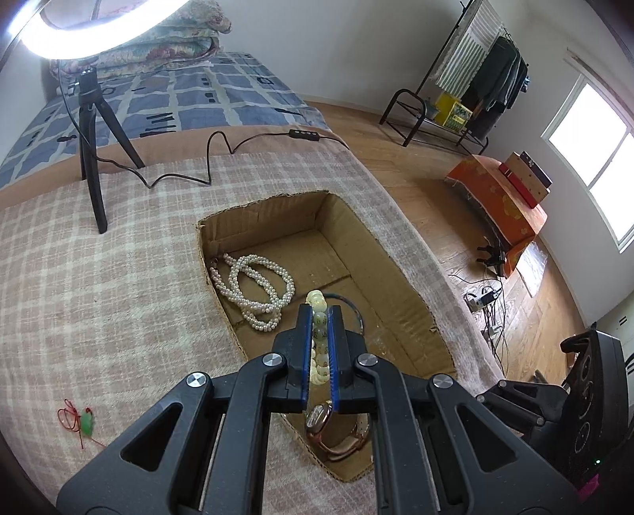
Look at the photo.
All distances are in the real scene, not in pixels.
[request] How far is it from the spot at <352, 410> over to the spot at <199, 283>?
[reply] 21.6 centimetres
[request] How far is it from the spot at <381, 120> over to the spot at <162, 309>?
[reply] 197.2 centimetres
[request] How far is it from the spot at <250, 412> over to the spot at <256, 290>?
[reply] 19.5 centimetres
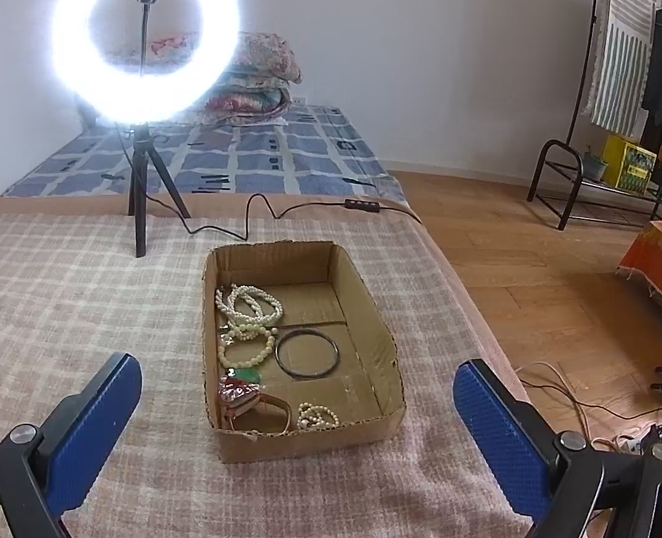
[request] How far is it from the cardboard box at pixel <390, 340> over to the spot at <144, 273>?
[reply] 34.5 centimetres
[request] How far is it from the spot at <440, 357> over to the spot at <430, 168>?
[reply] 168.0 centimetres
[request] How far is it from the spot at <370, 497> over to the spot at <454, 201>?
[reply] 159.1 centimetres
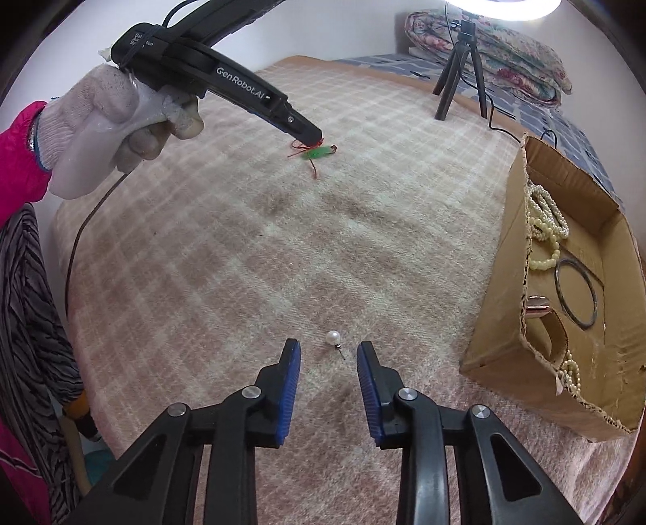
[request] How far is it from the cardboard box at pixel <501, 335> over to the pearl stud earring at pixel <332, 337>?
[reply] 9.0 centimetres
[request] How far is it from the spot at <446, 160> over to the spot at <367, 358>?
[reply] 23.5 centimetres
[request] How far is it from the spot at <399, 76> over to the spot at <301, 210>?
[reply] 50.3 centimetres
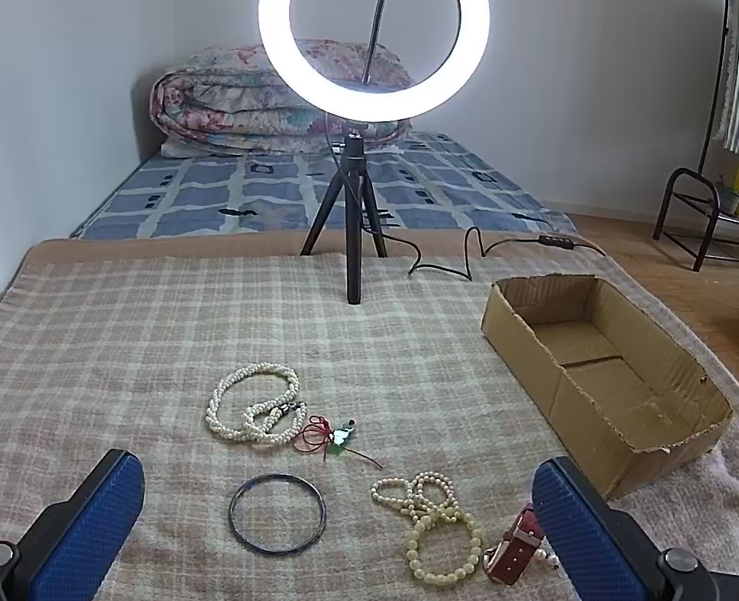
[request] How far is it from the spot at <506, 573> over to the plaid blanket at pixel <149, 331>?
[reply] 42.1 centimetres
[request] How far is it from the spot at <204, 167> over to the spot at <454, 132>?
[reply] 107.5 centimetres
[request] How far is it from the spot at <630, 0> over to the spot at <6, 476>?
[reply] 241.7 centimetres
